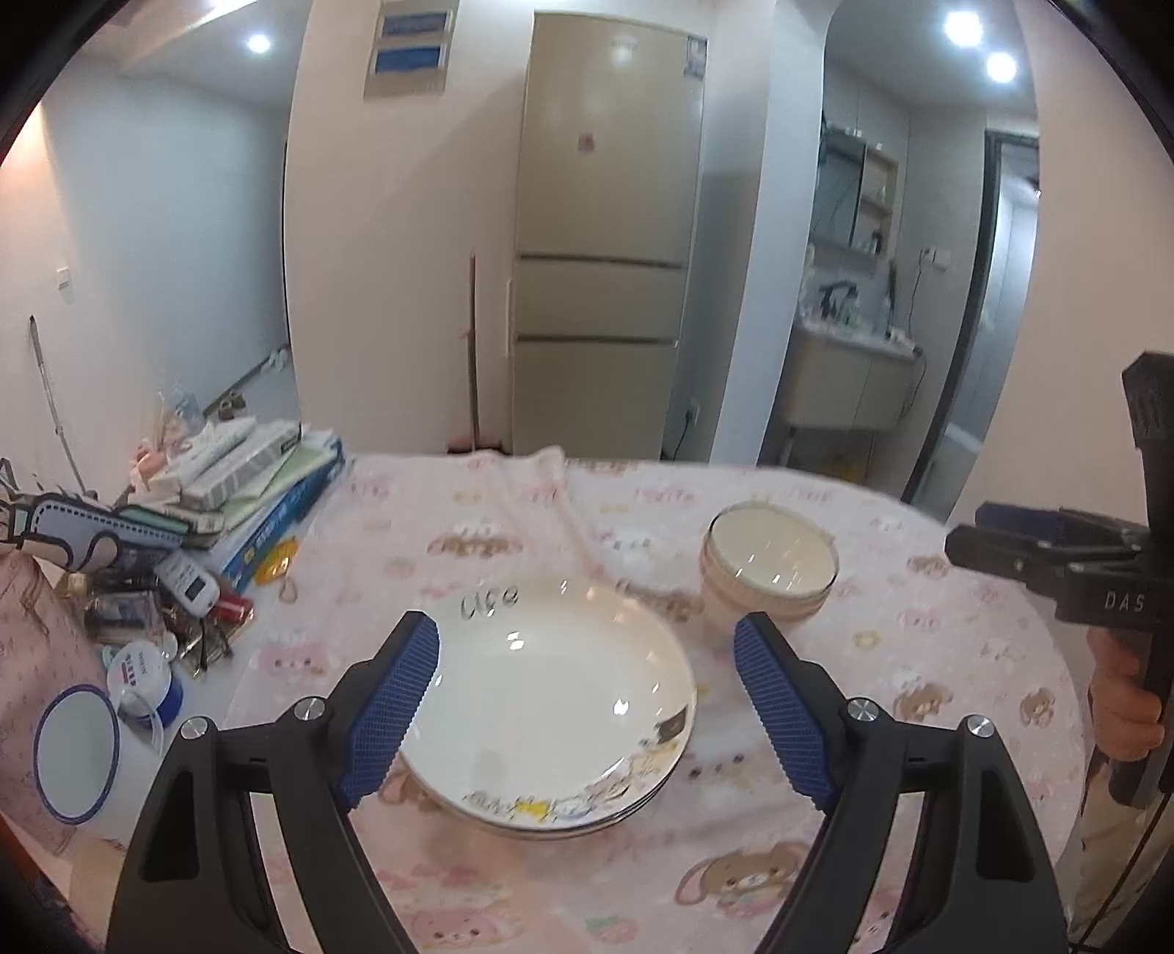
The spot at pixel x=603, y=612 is 31 millimetres above the table.
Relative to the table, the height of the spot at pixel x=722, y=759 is 0 millimetres.
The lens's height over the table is 297 millimetres.
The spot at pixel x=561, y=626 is 18 millimetres above the table.
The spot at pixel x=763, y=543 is 67 millimetres above the table.
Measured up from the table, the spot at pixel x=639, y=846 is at 0 millimetres.
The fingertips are 197 millimetres off the table.
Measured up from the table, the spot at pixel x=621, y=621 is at 31 millimetres.
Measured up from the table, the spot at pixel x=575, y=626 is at 19 millimetres.
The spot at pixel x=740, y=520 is 82 millimetres above the table.
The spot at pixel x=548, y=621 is 20 millimetres above the table.
